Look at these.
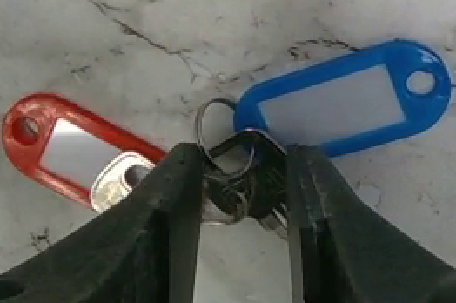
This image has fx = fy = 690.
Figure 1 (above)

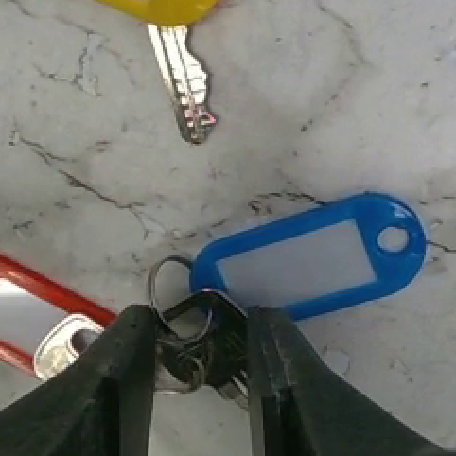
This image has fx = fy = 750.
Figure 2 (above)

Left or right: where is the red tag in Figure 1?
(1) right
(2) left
(2) left
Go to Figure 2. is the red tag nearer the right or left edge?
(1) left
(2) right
(1) left
